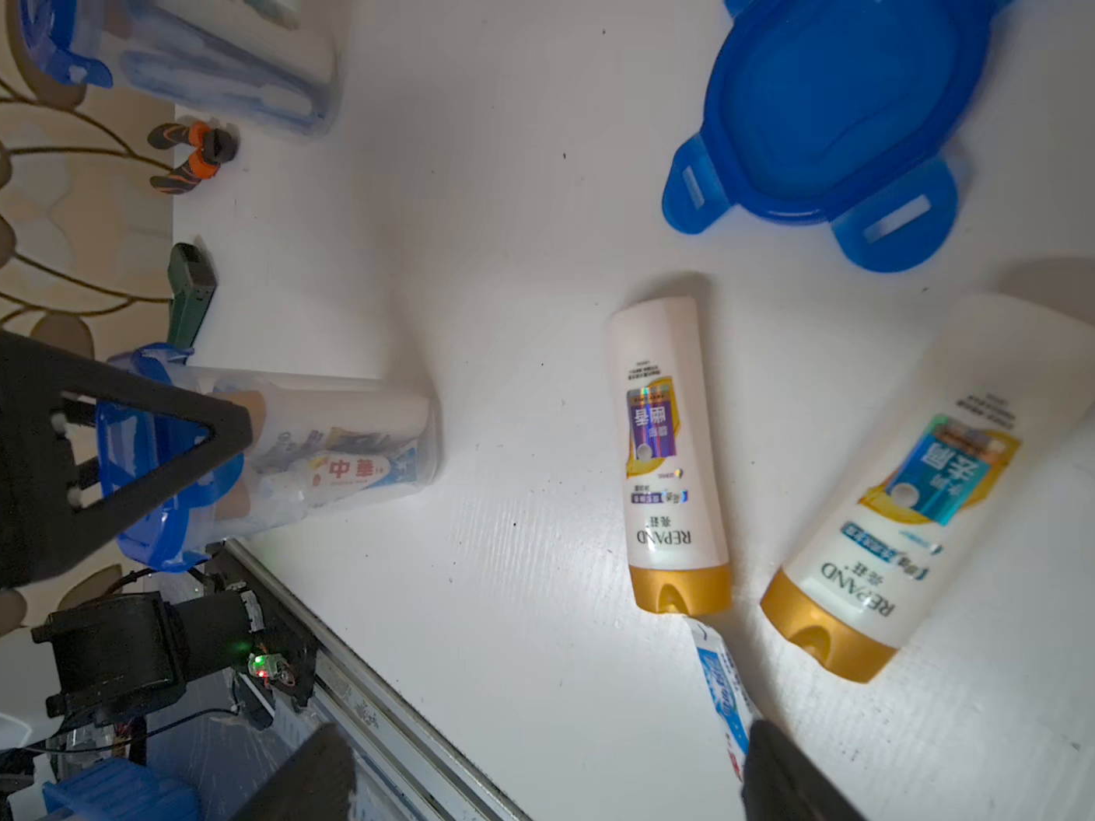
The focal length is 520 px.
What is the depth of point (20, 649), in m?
0.351
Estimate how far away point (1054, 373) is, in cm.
13.7
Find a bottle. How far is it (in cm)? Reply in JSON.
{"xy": [1015, 371], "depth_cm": 14.0}
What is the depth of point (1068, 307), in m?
0.151
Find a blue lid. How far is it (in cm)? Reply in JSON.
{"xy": [844, 82], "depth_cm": 17.2}
